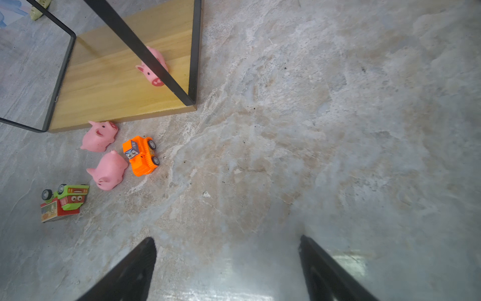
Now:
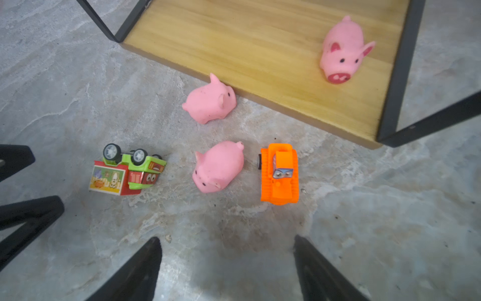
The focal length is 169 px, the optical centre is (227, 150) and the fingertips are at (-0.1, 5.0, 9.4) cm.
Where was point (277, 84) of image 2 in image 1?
[133, 103]
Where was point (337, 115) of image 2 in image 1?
[166, 103]
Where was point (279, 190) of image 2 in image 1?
[134, 164]
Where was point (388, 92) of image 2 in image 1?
[190, 73]
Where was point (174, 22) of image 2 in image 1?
[72, 101]
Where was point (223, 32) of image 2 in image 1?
[99, 90]
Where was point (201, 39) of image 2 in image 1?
[89, 102]
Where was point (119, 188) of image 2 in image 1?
[56, 212]
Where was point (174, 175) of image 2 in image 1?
[95, 191]
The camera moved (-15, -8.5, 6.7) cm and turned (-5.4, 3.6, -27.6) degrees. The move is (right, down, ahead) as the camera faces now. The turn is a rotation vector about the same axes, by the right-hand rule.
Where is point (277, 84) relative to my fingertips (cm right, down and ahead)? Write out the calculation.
Same point in image 1: (133, 103)
Lens distortion: small
With the camera's turn undone = (133, 103) rotated by (5.4, -3.6, 27.6) degrees = (154, 39)
Parallax in x = 154 − 277 = -123 px
Pixels from centre = 154 − 227 = -73 px
Depth = (focal length × move right − pixels from centre × move ahead) ÷ parallax = (169 × (-15) − (-73) × 6.7) ÷ (-123) = (-2535 − (-489.1)) ÷ (-123) = -2045.9 ÷ (-123) = 16.6 cm
Right of the camera ≈ 5.0 cm
Down from the camera ≈ -6.1 cm
Offset = (right, down, depth) − fingertips = (5.0, -6.1, 16.6) − (-0.1, 5.0, 9.4) = (5.1, -11.1, 7.2) cm
Would the fingertips close on that exact spot? no
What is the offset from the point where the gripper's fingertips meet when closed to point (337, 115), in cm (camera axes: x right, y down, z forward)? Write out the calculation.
Same point in image 1: (166, 103)
Lens distortion: small
With the camera's turn undone = (166, 103) rotated by (5.4, -3.6, 27.6) degrees = (186, 57)
Parallax in x = 186 − 337 = -151 px
Pixels from centre = 186 − 227 = -41 px
Depth = (focal length × move right − pixels from centre × move ahead) ÷ parallax = (169 × (-15) − (-41) × 6.7) ÷ (-151) = (-2535 − (-274.7)) ÷ (-151) = -2260.3 ÷ (-151) = 15.0 cm
Right of the camera ≈ 9.8 cm
Down from the camera ≈ -2.9 cm
Offset = (right, down, depth) − fingertips = (9.8, -2.9, 15.0) − (-0.1, 5.0, 9.4) = (9.9, -7.9, 5.6) cm
Would the fingertips close on that exact spot? no
